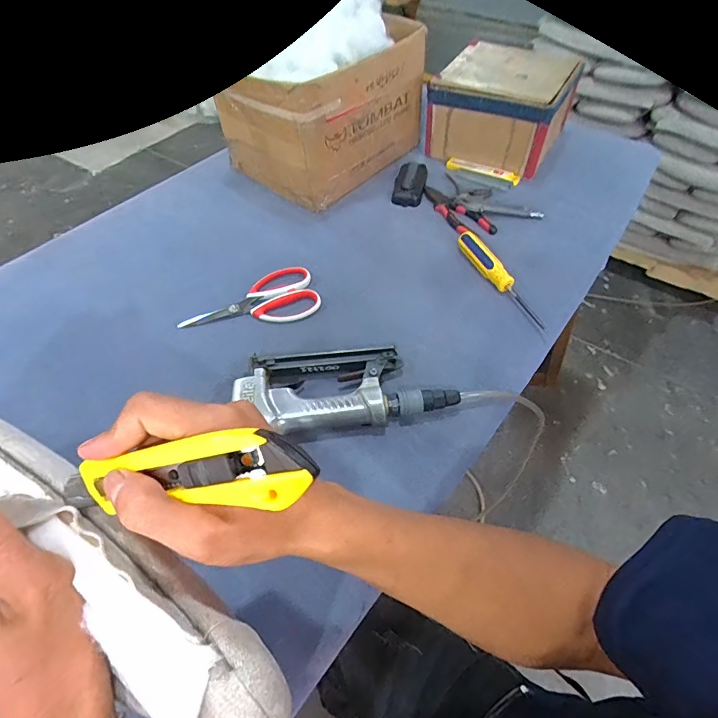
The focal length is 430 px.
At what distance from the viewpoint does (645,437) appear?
1.252m

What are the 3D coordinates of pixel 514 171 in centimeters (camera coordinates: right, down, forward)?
(27.9, -33.6, 76.7)

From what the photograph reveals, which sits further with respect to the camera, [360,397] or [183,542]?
[360,397]

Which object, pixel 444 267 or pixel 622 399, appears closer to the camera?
pixel 444 267

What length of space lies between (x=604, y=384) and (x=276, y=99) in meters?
1.269

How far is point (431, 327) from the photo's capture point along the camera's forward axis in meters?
0.570

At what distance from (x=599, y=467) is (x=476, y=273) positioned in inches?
34.84

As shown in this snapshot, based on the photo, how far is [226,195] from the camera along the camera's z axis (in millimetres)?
766

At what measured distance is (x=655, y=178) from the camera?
47.60 inches

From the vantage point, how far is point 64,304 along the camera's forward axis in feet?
2.113

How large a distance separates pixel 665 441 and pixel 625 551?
0.361m

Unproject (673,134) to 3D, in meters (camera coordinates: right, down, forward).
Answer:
(0.914, -0.652, 1.244)

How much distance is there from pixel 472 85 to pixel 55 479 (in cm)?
80.0

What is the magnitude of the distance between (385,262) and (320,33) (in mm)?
346

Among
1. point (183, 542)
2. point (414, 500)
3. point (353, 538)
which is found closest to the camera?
point (183, 542)

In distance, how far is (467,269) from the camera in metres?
0.635

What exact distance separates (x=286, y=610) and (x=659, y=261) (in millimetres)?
1784

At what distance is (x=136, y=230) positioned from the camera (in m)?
0.753

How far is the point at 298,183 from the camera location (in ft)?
2.337

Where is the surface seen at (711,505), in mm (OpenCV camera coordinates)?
(916, 380, 1112)

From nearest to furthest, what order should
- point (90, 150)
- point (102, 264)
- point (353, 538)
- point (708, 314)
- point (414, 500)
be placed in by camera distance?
1. point (353, 538)
2. point (414, 500)
3. point (102, 264)
4. point (708, 314)
5. point (90, 150)

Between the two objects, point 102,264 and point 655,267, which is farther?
point 655,267

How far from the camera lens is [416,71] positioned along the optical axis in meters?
0.734
